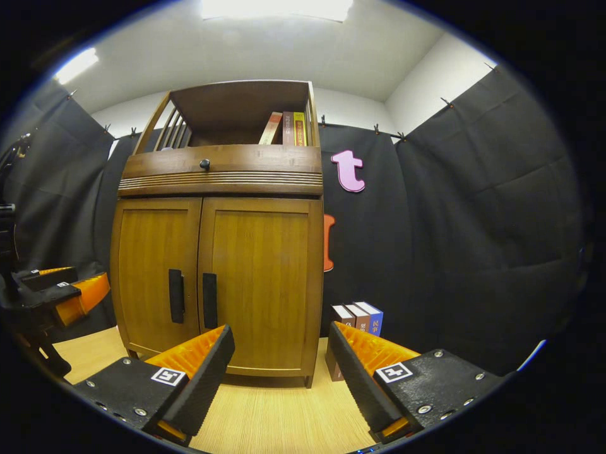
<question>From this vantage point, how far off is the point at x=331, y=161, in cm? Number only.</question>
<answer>106.1</answer>
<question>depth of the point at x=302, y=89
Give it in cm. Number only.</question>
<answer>61.6</answer>
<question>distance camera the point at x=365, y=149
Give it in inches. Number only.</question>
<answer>43.6</answer>
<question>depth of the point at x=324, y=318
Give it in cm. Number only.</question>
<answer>91.3</answer>
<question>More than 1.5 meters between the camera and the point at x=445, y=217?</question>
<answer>no</answer>
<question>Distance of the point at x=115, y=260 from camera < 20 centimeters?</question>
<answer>no</answer>
